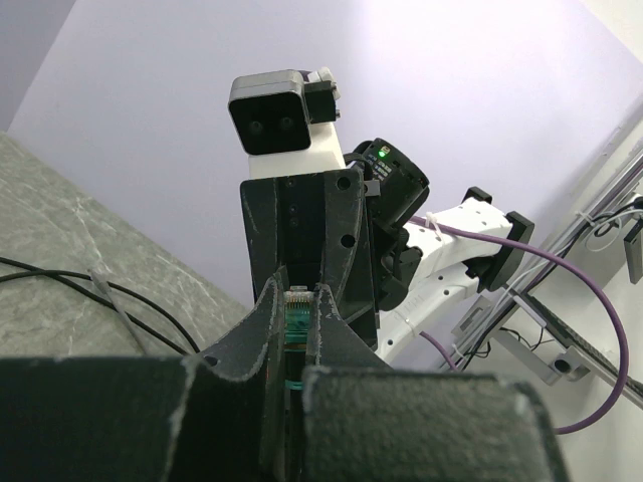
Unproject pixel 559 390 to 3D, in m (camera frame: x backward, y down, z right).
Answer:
(-0.843, 0.318, 0.518)

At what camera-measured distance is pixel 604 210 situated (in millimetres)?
720

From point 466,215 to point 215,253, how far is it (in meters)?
0.51

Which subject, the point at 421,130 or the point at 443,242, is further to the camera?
the point at 421,130

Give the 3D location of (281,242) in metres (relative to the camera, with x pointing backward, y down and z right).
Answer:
(-0.216, -0.001, -0.021)

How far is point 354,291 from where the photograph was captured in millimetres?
211

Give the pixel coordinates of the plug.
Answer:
[294, 319]

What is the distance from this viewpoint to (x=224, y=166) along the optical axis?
767mm

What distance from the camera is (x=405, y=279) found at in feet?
1.22

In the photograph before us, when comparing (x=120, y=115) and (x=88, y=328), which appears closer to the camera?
(x=88, y=328)

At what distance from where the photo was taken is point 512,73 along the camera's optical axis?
2.396 feet

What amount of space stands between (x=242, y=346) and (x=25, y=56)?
89.9cm

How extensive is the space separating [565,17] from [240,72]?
1.982 feet

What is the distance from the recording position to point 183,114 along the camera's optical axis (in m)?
0.75

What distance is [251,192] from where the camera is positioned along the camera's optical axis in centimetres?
21.6

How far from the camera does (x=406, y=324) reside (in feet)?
1.69

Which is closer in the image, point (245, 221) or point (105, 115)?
point (245, 221)

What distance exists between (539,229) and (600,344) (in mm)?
312
